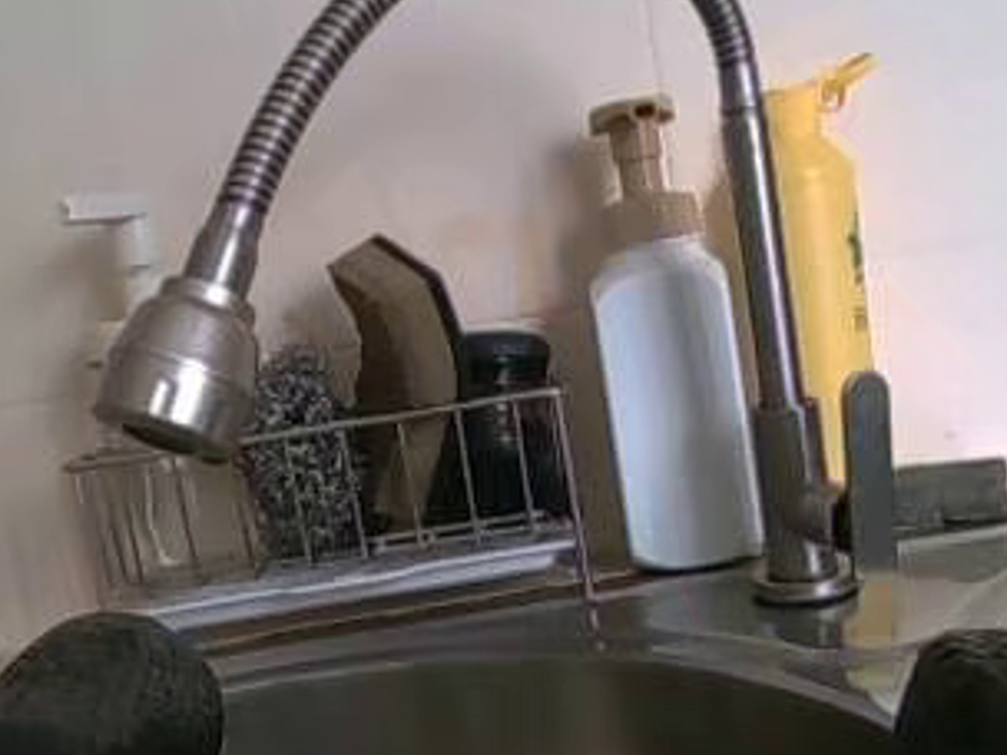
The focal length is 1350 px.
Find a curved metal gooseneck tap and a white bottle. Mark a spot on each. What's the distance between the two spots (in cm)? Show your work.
Curved metal gooseneck tap: at (183, 365), depth ≈ 34.3 cm
White bottle: at (660, 296), depth ≈ 52.7 cm
Offset across the image ≈ 15.4 cm
Depth offset = 52.7 − 34.3 = 18.4 cm
Distance = √(offset across the image² + depth offset²) = √(15.4² + 18.4²) = 24.0 cm
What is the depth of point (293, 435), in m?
0.518
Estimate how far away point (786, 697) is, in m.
0.419
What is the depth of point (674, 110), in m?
0.532
